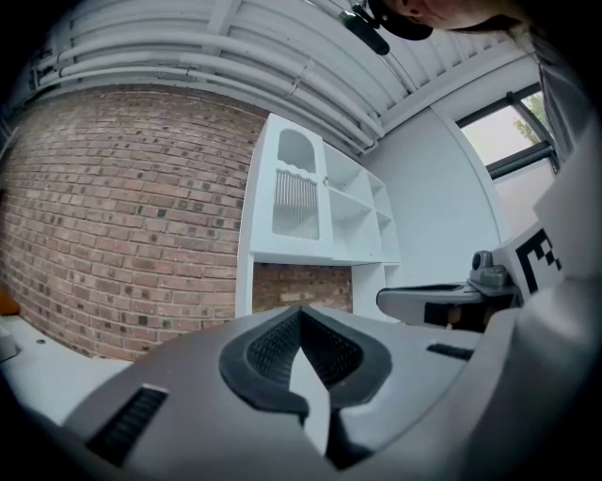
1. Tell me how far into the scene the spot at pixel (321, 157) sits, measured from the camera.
I'd estimate 62.8 centimeters.
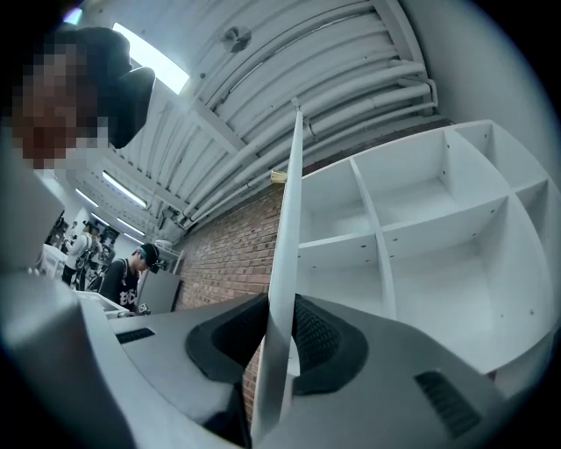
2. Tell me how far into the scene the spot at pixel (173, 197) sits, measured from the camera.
I'd estimate 223.2 centimeters.
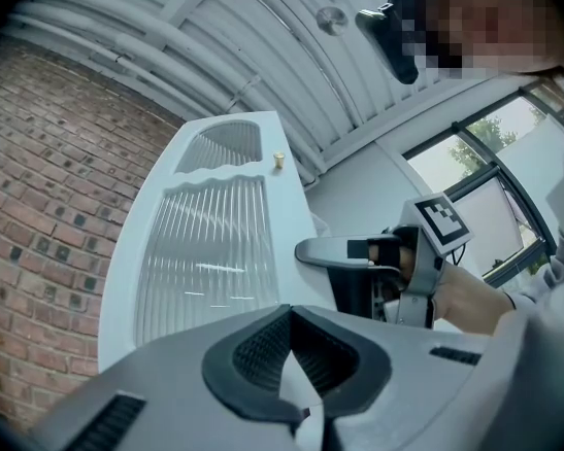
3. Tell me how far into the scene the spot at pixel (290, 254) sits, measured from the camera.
I'd estimate 16.6 centimeters.
